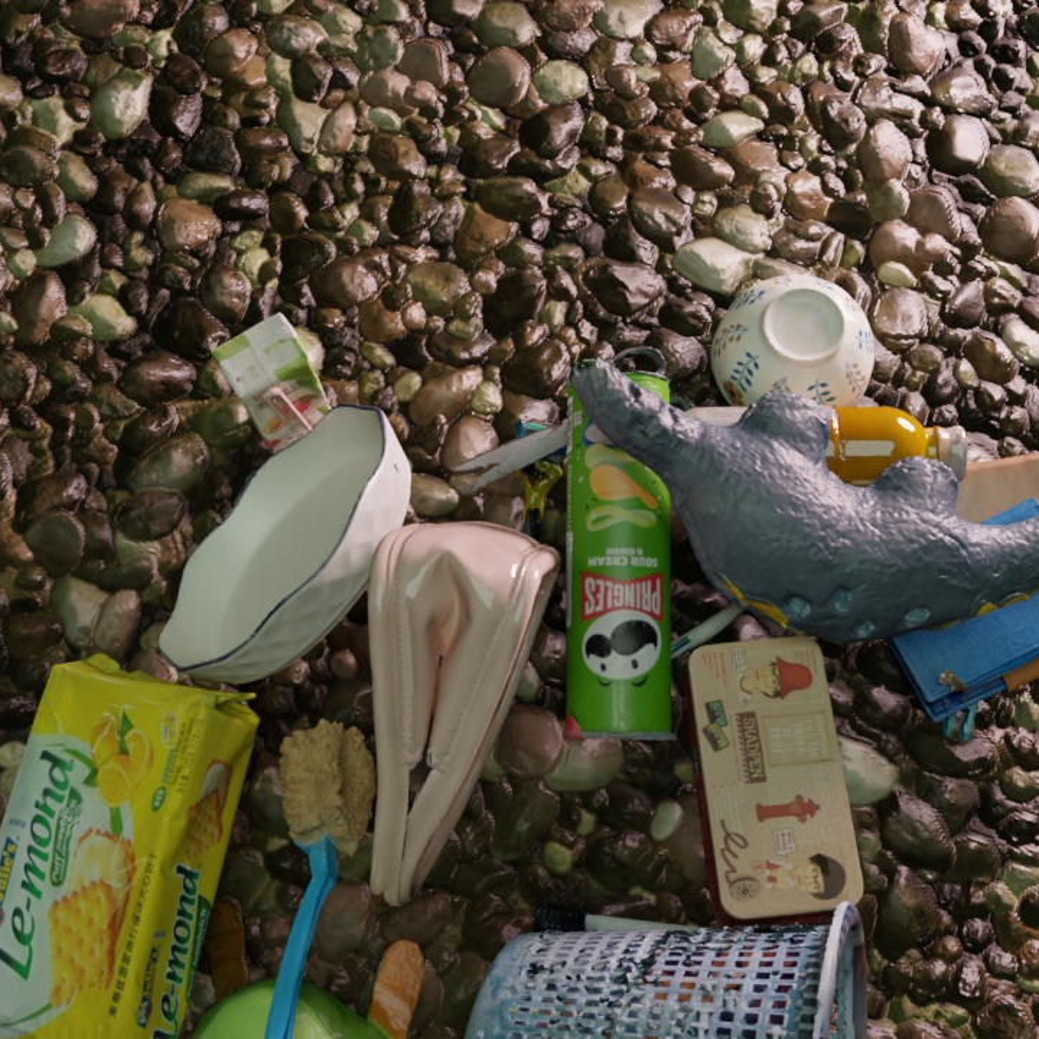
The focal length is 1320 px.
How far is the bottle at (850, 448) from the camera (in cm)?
87.9
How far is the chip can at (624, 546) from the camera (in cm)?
85.3
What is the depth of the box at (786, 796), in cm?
82.9
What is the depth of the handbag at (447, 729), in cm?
78.9
